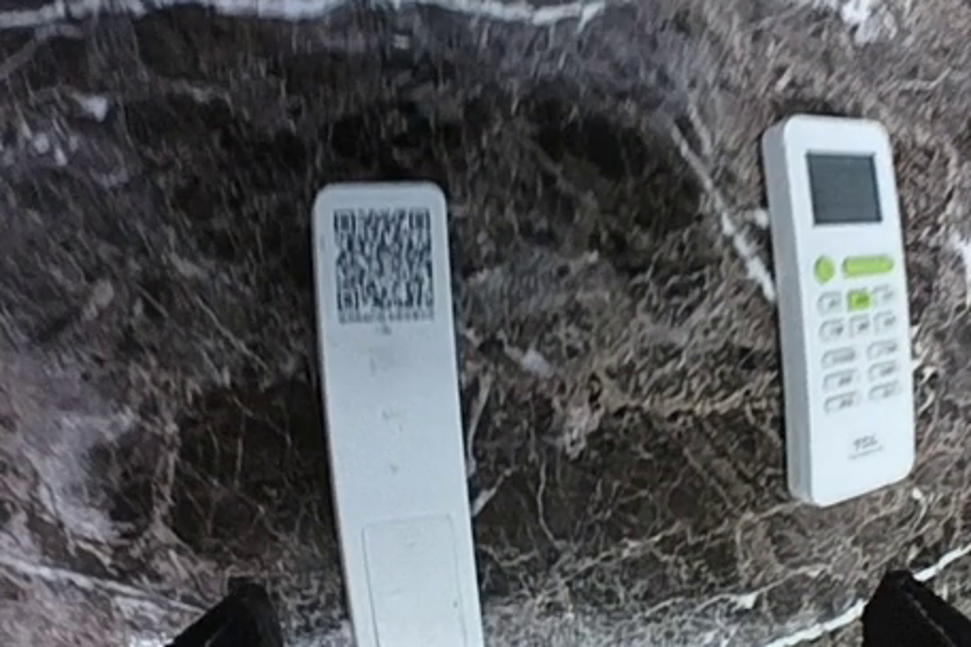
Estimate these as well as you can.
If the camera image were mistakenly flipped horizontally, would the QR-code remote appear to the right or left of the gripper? right
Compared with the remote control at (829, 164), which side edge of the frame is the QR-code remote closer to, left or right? left
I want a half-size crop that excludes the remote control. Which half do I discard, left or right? right
